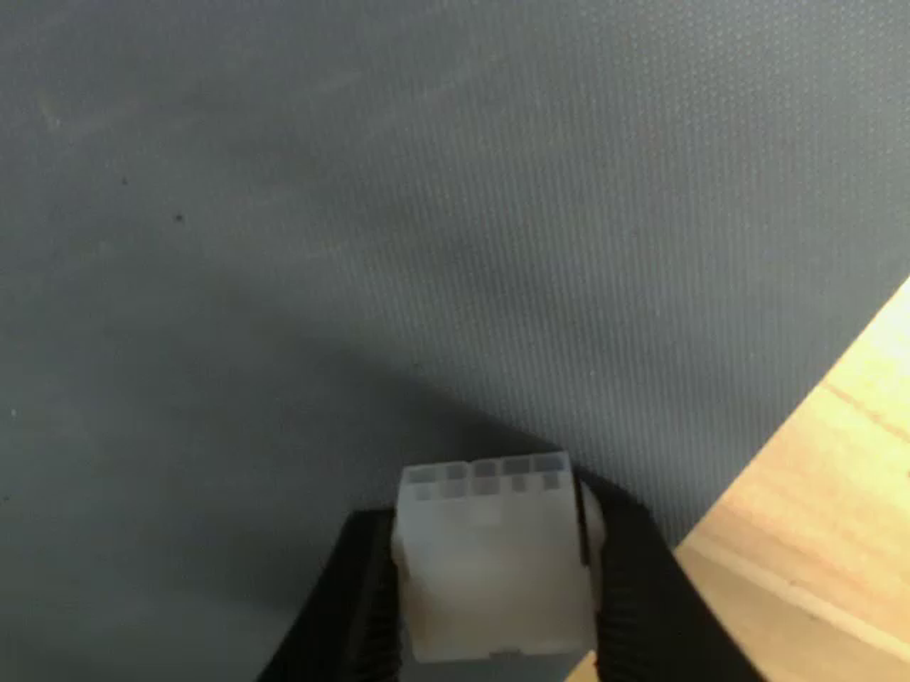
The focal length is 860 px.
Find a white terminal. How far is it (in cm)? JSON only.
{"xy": [494, 576], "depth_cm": 10.9}
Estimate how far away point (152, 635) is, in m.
0.134
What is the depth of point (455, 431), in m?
0.118
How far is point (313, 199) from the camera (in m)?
0.105
